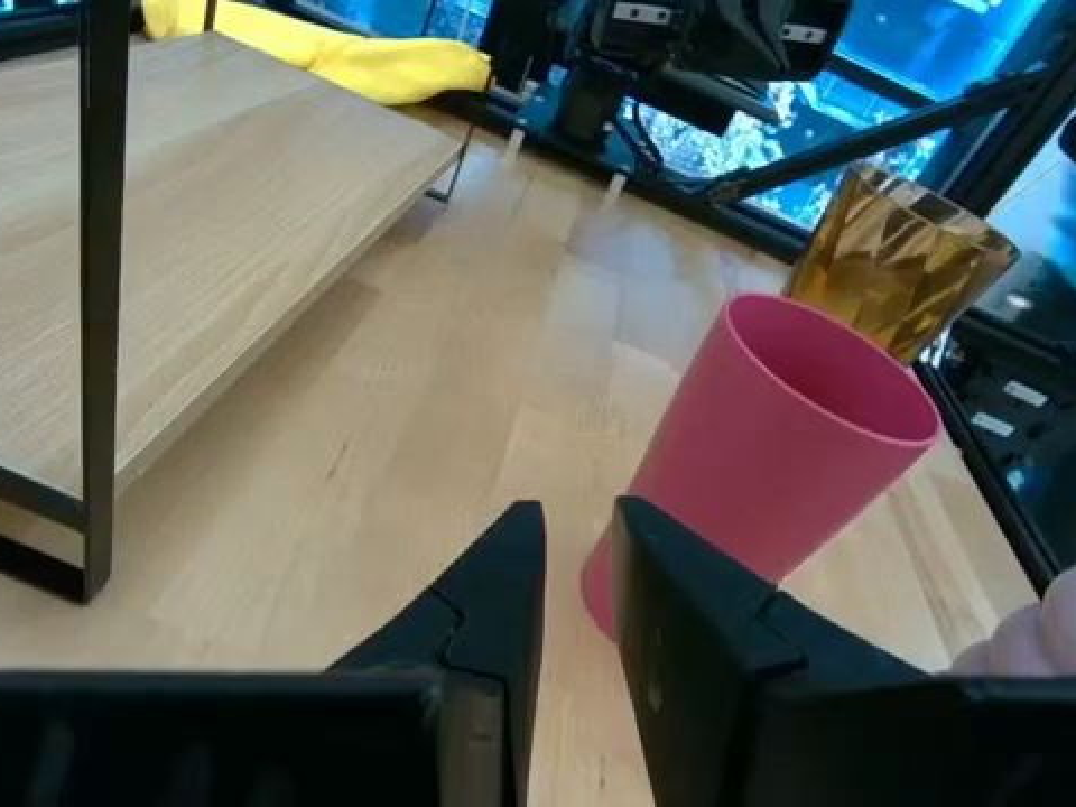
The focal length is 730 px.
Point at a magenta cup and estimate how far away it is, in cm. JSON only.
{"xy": [801, 424], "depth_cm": 20.4}
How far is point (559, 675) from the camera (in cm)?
26.7
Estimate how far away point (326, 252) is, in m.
0.34
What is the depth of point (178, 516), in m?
0.26
